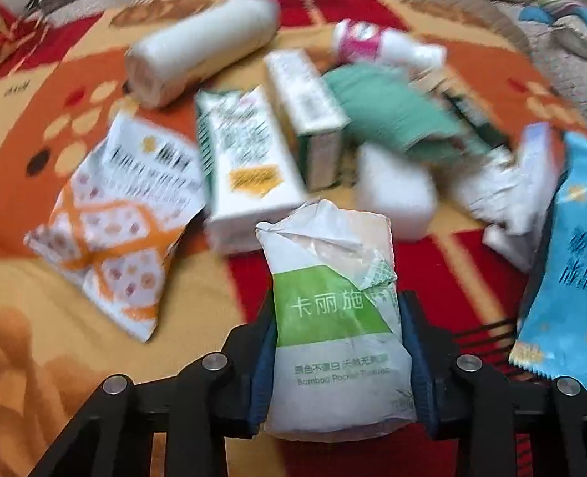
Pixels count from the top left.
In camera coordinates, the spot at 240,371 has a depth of 84 millimeters.
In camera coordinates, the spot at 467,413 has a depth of 64 millimeters.
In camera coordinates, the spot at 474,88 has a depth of 305 millimeters.
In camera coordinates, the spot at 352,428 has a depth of 91 millimeters.
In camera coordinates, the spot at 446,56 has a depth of 347 millimeters.
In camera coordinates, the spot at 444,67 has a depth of 330 millimeters.
